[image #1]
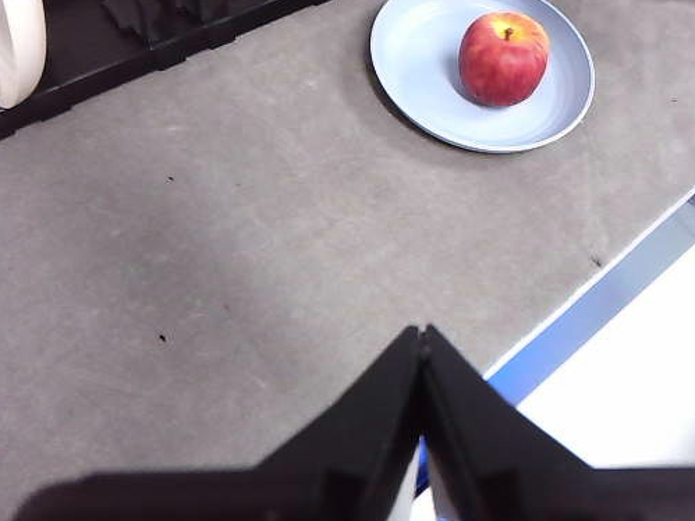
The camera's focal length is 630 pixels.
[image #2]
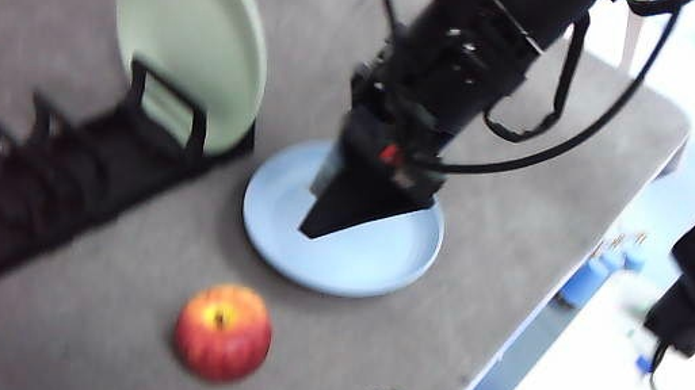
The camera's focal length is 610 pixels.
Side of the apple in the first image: right.
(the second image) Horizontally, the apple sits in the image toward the left.
